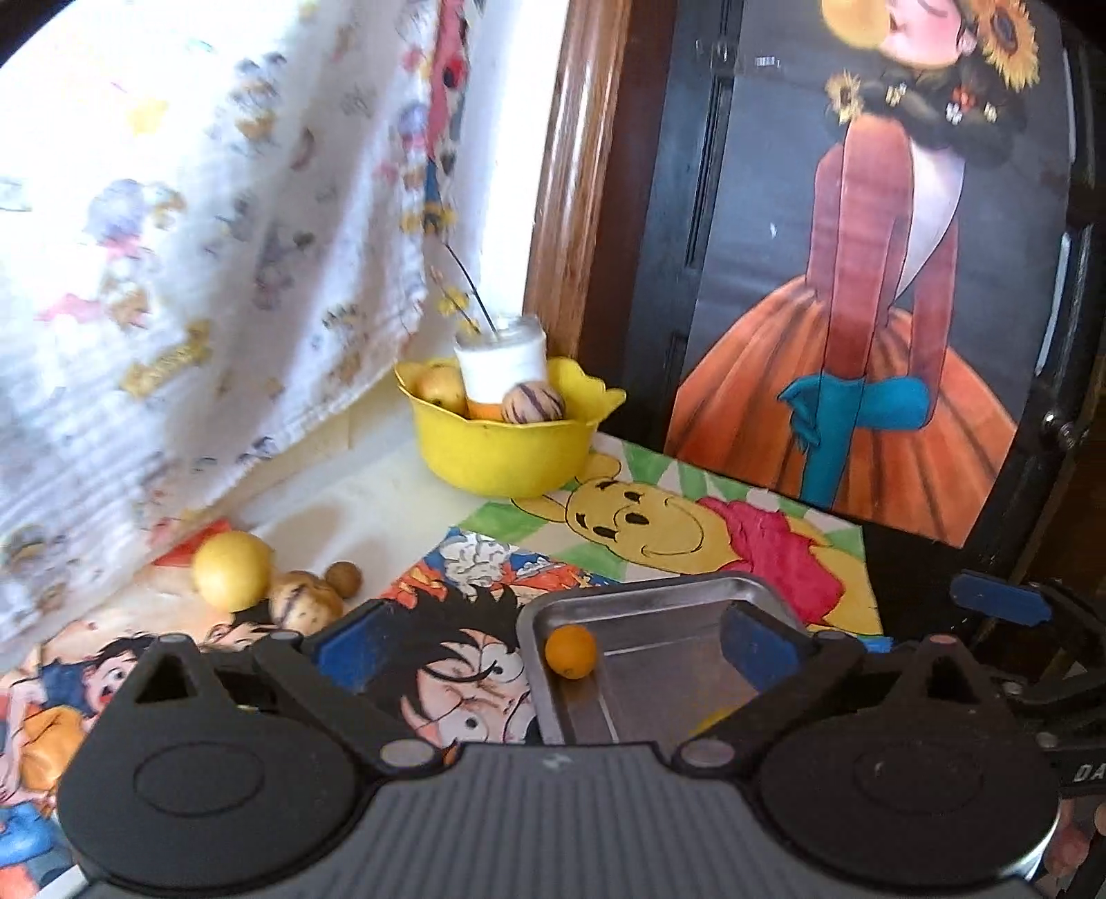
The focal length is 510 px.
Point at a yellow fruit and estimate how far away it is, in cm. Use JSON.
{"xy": [570, 647], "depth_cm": 30.5}
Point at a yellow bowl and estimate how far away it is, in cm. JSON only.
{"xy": [482, 457], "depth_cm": 44.1}
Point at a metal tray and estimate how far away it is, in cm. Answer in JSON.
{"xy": [662, 675], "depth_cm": 31.9}
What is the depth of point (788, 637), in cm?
9.9
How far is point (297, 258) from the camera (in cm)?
33.5
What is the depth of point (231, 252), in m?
0.247
